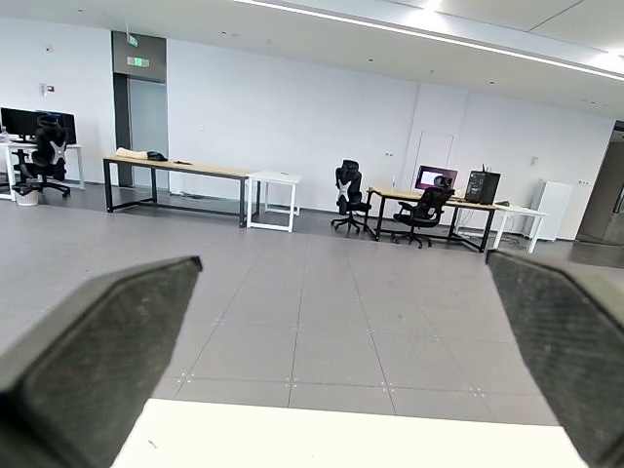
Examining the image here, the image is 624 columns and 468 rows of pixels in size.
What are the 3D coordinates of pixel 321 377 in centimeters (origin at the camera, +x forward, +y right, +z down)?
(145.8, -4.4, 63.6)

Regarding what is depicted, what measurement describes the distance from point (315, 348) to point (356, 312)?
52.6cm

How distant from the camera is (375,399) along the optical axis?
4.528 ft

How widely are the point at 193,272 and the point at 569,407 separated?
98 millimetres

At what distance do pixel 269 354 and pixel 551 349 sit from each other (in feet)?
5.387

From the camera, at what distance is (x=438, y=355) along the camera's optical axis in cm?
175.2

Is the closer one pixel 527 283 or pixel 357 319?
pixel 527 283

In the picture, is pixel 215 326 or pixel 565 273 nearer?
pixel 565 273

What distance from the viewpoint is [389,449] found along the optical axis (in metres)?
0.361

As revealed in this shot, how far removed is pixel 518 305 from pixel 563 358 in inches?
0.72

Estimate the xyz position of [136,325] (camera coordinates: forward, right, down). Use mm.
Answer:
(63, -42, 16)

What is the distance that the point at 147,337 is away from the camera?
0.219ft

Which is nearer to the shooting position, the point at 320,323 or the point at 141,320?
the point at 141,320

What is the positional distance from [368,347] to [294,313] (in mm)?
538

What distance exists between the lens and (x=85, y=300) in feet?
0.186

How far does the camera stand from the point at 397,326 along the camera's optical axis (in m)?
1.998

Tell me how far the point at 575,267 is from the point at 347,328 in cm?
191.0

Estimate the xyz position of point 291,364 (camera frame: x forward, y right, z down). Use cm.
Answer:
(151.8, -20.1, 59.3)

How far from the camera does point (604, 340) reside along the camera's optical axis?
0.054 metres

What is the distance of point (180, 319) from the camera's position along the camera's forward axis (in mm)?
82

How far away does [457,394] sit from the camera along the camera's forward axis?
4.828 feet
